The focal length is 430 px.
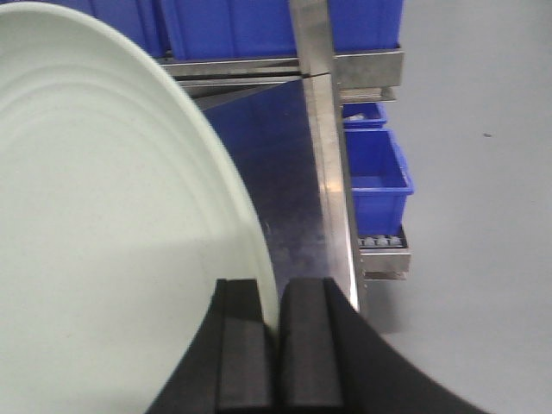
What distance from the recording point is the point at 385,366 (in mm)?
75

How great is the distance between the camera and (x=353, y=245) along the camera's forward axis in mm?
375

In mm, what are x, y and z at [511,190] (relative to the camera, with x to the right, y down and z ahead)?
(799, -10, 1454)

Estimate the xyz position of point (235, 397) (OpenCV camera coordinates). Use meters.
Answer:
(-0.007, 0.035, 0.074)

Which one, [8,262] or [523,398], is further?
[523,398]

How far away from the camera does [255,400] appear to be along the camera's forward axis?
2.93 inches

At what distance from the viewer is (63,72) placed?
0.152 m

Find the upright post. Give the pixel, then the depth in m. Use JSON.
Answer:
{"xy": [327, 172], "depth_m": 0.494}

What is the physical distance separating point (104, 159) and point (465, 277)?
1201 millimetres

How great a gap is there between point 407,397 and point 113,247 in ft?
0.392

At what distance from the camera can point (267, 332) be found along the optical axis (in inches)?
3.65

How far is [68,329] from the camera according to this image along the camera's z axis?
0.162 meters

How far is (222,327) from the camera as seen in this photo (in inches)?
3.56

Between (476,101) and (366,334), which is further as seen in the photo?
(476,101)

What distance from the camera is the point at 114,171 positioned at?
153 mm

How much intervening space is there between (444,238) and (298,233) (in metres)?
1.034

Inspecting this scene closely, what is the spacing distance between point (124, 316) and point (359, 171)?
4.038 ft

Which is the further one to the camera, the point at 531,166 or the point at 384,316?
the point at 531,166
